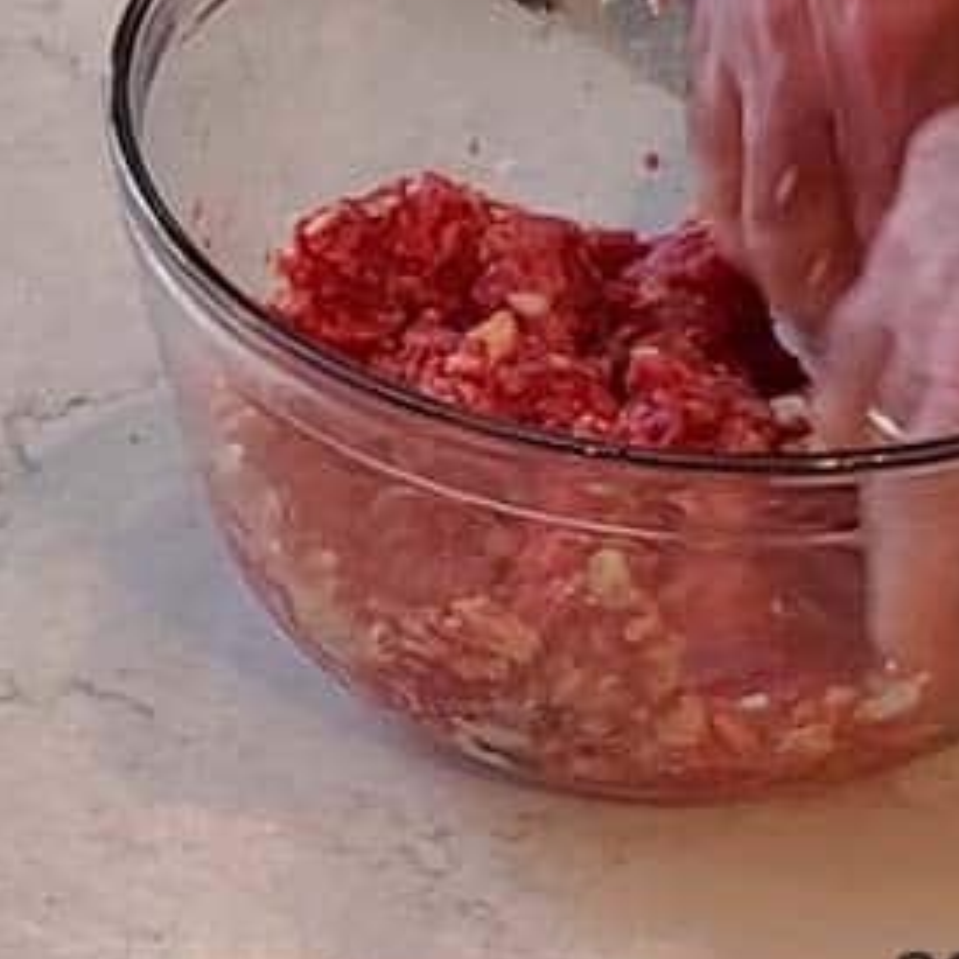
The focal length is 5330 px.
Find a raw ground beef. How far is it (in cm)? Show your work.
Location: (526, 582)
Opposite edges: (288, 246), (827, 778)
Apparent size = √((827 - 288)² + (778 - 246)²) = 757 px
Real size ≈ 16.1 cm
Distance from the camera = focal length · real size / apparent size = 5330 · 16.1 / 757 = 113.4 cm
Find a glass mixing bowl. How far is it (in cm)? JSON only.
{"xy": [544, 526], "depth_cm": 110.2}
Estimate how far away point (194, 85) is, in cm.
126.8
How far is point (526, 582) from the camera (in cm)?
111.5
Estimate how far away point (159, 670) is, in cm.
118.2
